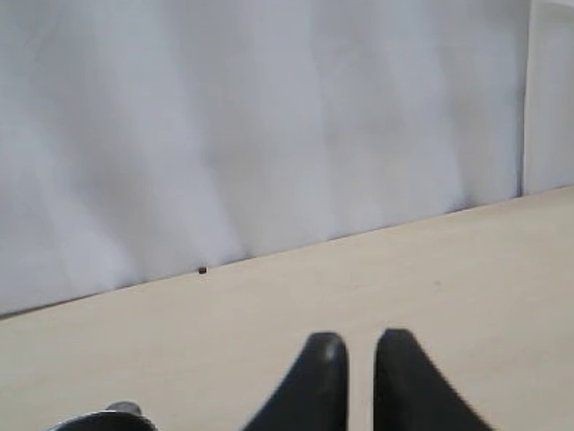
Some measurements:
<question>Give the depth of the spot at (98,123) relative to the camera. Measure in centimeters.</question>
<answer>~65.9 cm.</answer>
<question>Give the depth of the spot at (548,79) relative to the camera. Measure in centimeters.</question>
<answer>~71.3 cm.</answer>
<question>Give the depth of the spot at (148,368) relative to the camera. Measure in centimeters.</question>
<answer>~58.4 cm.</answer>
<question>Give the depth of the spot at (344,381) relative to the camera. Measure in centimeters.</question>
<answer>~10.1 cm.</answer>
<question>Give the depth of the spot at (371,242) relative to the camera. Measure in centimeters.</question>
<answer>~73.2 cm.</answer>
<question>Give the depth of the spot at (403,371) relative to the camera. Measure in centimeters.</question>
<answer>~9.9 cm.</answer>
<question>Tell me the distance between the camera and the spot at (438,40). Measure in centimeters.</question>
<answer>~68.2 cm.</answer>
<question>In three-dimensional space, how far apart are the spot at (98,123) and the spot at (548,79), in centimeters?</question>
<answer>~43.7 cm.</answer>
